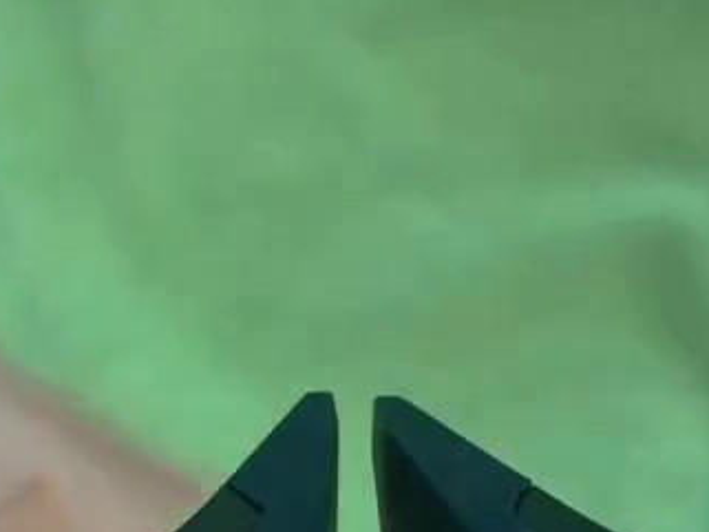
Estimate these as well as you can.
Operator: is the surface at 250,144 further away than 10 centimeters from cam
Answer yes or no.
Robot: yes
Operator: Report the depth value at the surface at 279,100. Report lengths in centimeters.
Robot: From the lens, the surface at 279,100 is about 19.1 centimeters away.
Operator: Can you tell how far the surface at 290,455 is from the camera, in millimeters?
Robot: The surface at 290,455 lies at roughly 81 millimeters from the camera.
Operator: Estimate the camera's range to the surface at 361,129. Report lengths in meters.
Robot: The distance between the lens and the surface at 361,129 is 0.187 meters.
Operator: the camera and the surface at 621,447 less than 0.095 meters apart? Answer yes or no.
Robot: no
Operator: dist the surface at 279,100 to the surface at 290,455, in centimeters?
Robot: The vector from the surface at 279,100 to the surface at 290,455 has a length of 12.8 centimeters.
